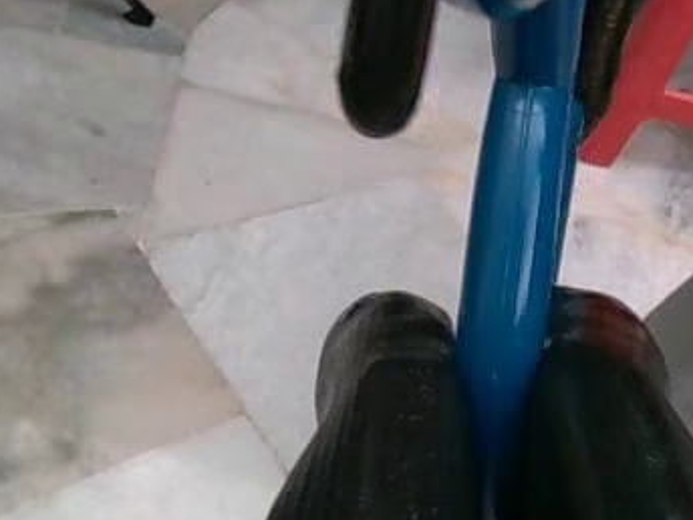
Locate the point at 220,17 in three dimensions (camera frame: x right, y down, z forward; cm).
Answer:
(-16.1, -31.3, 107.3)

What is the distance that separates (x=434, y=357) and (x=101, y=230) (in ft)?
2.896

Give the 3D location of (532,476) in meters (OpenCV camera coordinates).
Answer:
(0.016, 0.019, 0.069)

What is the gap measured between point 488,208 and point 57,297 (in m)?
0.860

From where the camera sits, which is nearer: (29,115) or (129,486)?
(129,486)

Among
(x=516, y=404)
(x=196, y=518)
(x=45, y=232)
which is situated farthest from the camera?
(x=45, y=232)

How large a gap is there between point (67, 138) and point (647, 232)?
0.691m

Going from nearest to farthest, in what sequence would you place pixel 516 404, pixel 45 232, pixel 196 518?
pixel 516 404 → pixel 196 518 → pixel 45 232

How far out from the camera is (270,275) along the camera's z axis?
890 millimetres

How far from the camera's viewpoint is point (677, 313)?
0.347 metres

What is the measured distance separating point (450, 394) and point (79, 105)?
0.997 meters

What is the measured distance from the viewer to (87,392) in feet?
2.725

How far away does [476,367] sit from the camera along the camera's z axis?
0.077 metres

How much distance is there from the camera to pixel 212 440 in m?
0.805

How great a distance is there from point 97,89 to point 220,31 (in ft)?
0.562

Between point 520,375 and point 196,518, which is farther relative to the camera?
point 196,518

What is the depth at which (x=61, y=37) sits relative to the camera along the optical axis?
41.18 inches

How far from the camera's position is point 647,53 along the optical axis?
820mm

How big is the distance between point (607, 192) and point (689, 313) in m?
0.669

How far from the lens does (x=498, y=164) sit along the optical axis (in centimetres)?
8.2

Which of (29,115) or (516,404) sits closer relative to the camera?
(516,404)

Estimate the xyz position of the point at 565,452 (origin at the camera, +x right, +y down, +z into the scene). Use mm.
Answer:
(18, 16, 66)

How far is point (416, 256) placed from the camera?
2.992 ft
